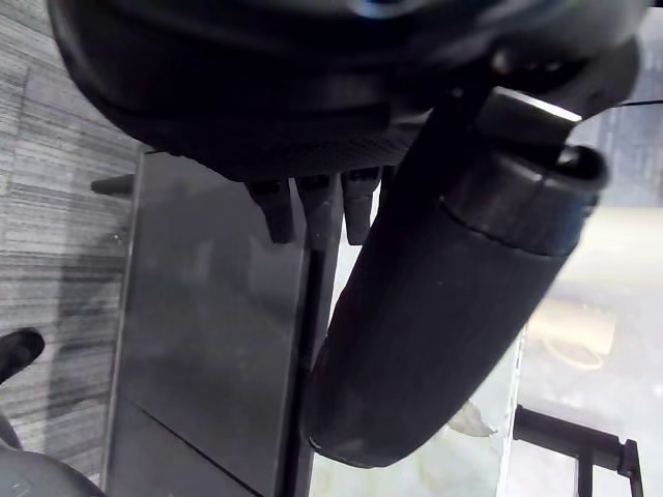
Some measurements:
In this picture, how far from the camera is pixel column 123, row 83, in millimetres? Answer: 46
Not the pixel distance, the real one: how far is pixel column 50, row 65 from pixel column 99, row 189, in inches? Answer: 9.5
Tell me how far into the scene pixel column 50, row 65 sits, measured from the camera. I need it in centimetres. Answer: 58.5
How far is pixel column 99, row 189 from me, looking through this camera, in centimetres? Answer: 68.5
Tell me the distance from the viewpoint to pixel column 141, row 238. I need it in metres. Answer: 0.435
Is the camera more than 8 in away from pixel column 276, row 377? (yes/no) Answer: yes
